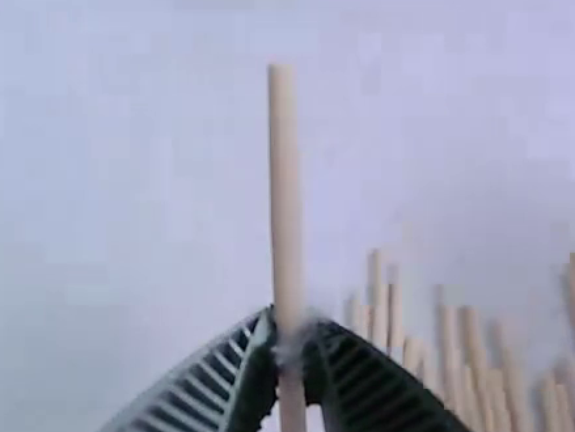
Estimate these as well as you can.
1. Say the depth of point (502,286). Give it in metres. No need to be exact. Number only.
0.26
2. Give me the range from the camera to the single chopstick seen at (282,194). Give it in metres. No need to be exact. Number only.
0.12
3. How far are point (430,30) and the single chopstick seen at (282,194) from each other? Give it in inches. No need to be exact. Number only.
9
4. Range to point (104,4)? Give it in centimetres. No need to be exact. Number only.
37
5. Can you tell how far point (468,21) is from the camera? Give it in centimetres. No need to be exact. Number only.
32
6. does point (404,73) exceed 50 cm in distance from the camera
no
